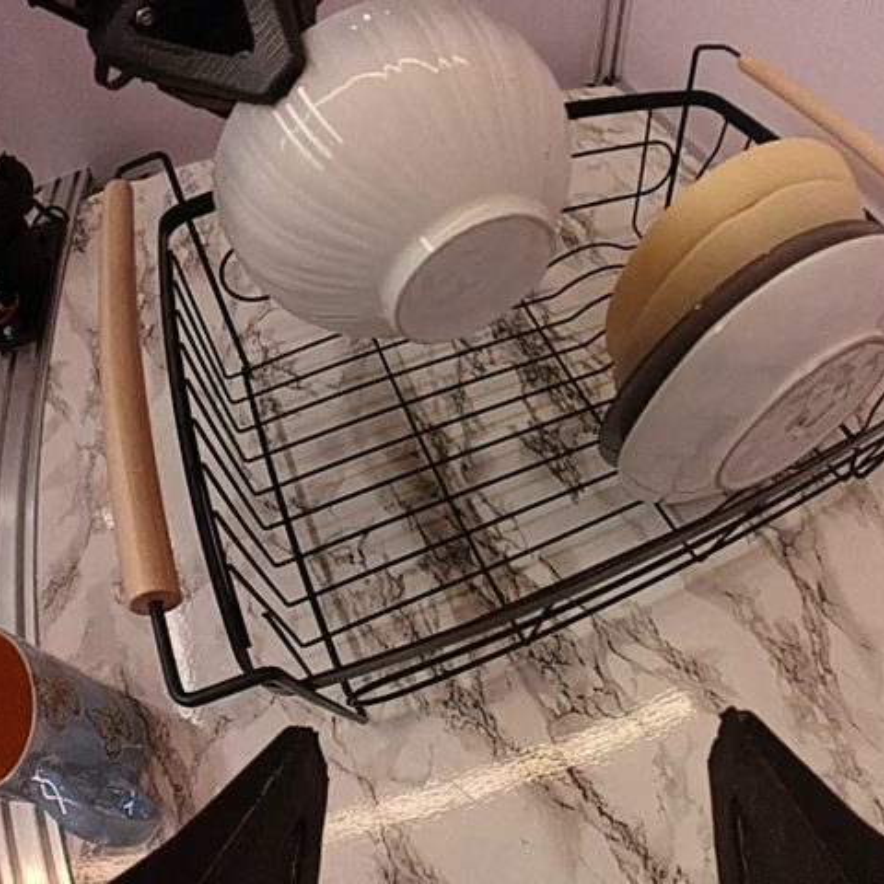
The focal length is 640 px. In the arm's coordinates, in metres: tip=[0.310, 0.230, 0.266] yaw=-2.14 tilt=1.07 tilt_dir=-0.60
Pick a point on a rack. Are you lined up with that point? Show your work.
Rack: at (411, 507)
Going straight down, the gripper lands at: (480, 804)
Offset right in the picture ≈ -0.046 m
Offset up in the picture ≈ 0.184 m
Picture right, in the arm's axes = (cos(yaw), sin(yaw)) = (cos(-2.14), sin(-2.14)) = (-0.539, -0.842)
Picture up, in the arm's axes = (-sin(yaw), cos(yaw)) = (0.842, -0.539)
Move = offset right × picture right + offset up × picture up = -0.046 × (-0.539, -0.842) + 0.184 × (0.842, -0.539) = (0.180, -0.060) m
Target = tip + move = (0.310, 0.230) + (0.180, -0.060) = (0.490, 0.170) m
Distance to move = √(0.180² + (-0.060)²) = 0.190 m
Lined up (within 0.02 m)? 0.190 ≥ 0.02, so no
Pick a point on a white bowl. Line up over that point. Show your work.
White bowl: at (391, 201)
Going straight down, the gripper lands at: (480, 804)
Offset right in the picture ≈ -0.031 m
Offset up in the picture ≈ 0.121 m
Picture right, in the arm's axes = (cos(yaw), sin(yaw)) = (cos(-2.14), sin(-2.14)) = (-0.539, -0.842)
Picture up, in the arm's axes = (-sin(yaw), cos(yaw)) = (0.842, -0.539)
Move = offset right × picture right + offset up × picture up = -0.031 × (-0.539, -0.842) + 0.121 × (0.842, -0.539) = (0.119, -0.039) m
Target = tip + move = (0.310, 0.230) + (0.119, -0.039) = (0.429, 0.191) m
Distance to move = √(0.119² + (-0.039)²) = 0.125 m
Lined up already (within 0.02 m)? 0.125 ≥ 0.02, so no
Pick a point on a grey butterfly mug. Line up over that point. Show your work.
Grey butterfly mug: at (74, 722)
Going straight down, the gripper lands at: (480, 804)
Offset right in the picture ≈ -0.198 m
Offset up in the picture ≈ 0.011 m
Picture right, in the arm's axes = (cos(yaw), sin(yaw)) = (cos(-2.14), sin(-2.14)) = (-0.539, -0.842)
Picture up, in the arm's axes = (-sin(yaw), cos(yaw)) = (0.842, -0.539)
Move = offset right × picture right + offset up × picture up = -0.198 × (-0.539, -0.842) + 0.011 × (0.842, -0.539) = (0.116, 0.161) m
Target = tip + move = (0.310, 0.230) + (0.116, 0.161) = (0.426, 0.391) m
Distance to move = √(0.116² + 0.161²) = 0.198 m
Lined up already (within 0.02 m)? 0.198 ≥ 0.02, so no
